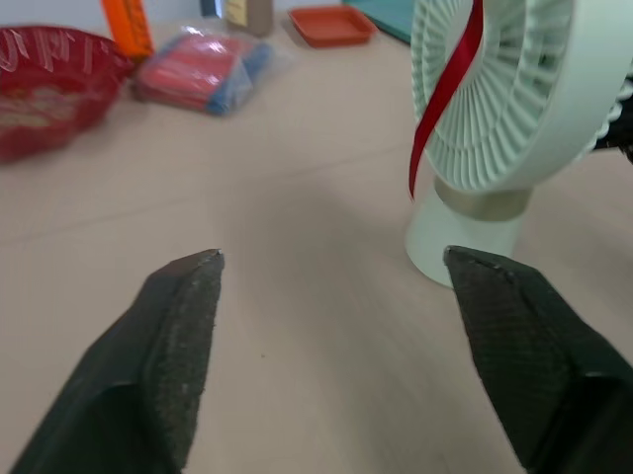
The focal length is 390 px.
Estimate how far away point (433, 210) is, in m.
0.265
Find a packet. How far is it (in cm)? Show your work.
Location: (203, 71)
Opposite edges: (151, 57), (260, 81)
Size in pixels = √((260 − 151)² + (81 − 57)²) = 112 px
Real size ≈ 13.7 cm
Distance = focal length × real size ÷ size in pixels = 390 × 13.7 ÷ 112 = 47.7 cm
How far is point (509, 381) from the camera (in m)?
0.072
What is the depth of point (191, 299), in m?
0.073
